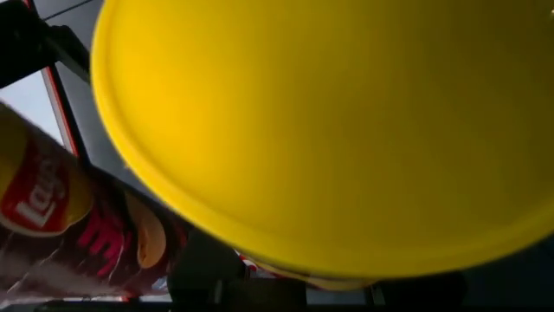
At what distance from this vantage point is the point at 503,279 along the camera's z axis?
0.208 m

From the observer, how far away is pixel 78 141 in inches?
11.59

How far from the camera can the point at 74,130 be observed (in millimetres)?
302

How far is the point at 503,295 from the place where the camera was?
204 mm

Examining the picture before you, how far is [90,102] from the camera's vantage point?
1.042ft

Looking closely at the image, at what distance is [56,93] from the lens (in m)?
0.330

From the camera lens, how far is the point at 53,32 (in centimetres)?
20.0

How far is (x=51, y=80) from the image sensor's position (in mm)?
341
